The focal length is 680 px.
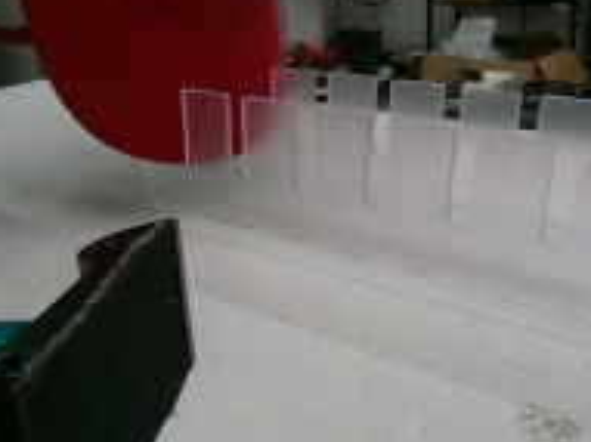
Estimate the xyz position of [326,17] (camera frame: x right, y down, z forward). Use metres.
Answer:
(0.175, -1.094, 3.626)

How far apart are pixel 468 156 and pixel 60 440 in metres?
0.203

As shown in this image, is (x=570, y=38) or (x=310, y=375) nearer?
(x=310, y=375)

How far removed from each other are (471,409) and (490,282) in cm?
7.2

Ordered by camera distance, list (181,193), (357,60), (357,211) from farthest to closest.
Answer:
(357,60) > (181,193) > (357,211)

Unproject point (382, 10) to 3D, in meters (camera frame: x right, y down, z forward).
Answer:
(0.470, -1.127, 3.583)

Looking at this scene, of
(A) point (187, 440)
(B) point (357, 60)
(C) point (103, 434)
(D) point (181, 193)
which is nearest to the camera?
(C) point (103, 434)

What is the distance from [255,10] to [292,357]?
0.583 feet

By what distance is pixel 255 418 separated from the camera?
0.208m

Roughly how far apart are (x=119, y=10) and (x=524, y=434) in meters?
0.240

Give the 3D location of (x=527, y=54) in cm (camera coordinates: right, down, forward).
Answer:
(98.7, -71.2, 276.2)

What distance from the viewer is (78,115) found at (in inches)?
13.01

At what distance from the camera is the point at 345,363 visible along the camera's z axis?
0.231 meters

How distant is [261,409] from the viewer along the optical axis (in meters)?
0.212

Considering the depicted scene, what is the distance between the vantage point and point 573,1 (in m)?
2.858

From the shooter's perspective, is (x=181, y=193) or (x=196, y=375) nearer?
(x=196, y=375)

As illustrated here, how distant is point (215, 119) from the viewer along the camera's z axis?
0.320 meters

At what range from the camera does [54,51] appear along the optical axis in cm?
31.6

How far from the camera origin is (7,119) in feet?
1.922

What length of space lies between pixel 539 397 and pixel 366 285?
0.094 meters

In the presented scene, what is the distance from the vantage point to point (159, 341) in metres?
0.094

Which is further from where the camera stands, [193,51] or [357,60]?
[357,60]

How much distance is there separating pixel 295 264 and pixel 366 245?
0.033 metres
